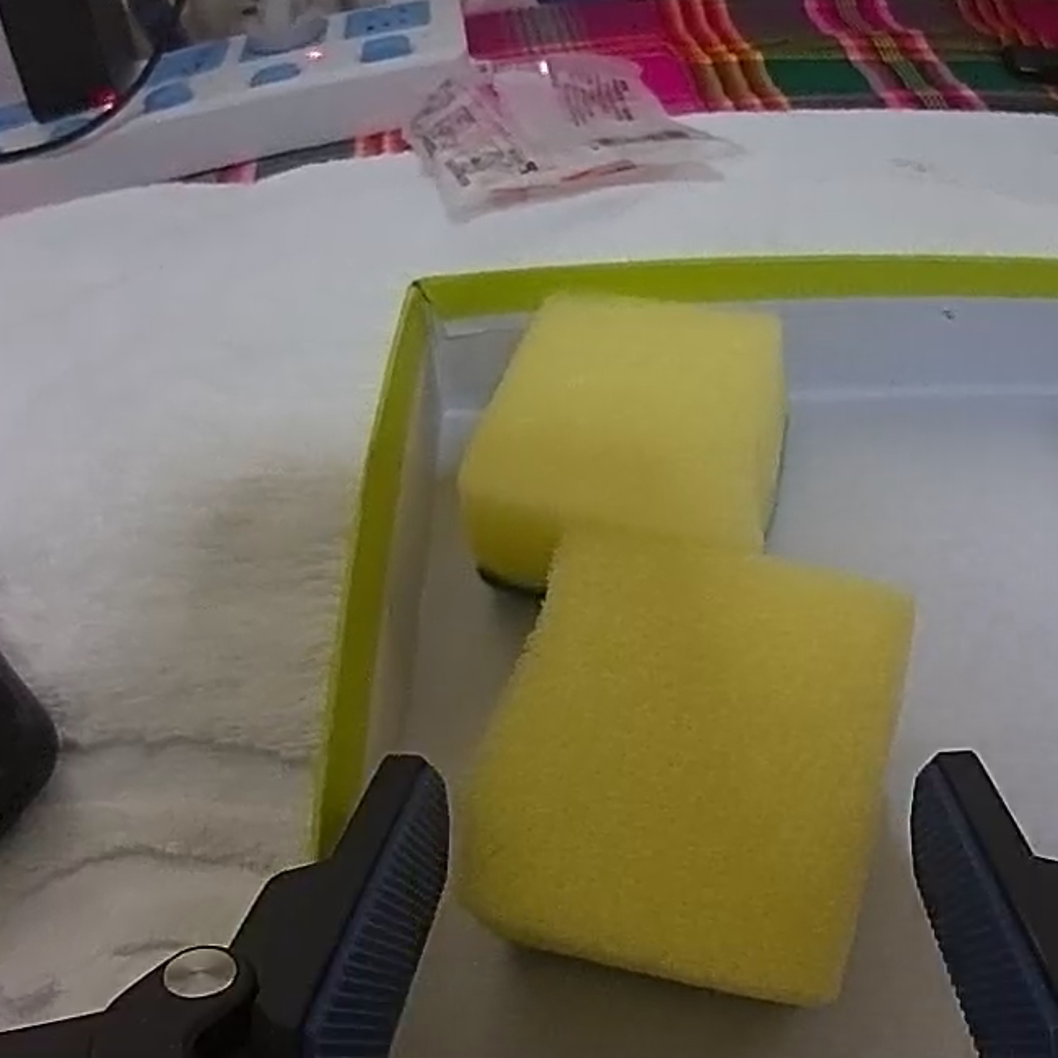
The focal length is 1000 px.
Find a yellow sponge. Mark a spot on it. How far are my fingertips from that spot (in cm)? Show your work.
Where the fingertips would meet: at (671, 775), depth ~ 13.1 cm
Yellow sponge: at (673, 801), depth ~ 11.8 cm
Forward = object depth - fingertip depth = 11.8 - 13.1 = -1.3 cm
Right of the fingertips ~ 0.0 cm
Down from the fingertips ~ 0.0 cm
Distance = sqrt(forward**2 + right**2 + down**2) = sqrt((-1.3)**2 + 0.0**2 + 0.0**2) = 1.3 cm
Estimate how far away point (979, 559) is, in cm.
18.1
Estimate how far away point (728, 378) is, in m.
0.171
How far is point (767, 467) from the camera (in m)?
0.161
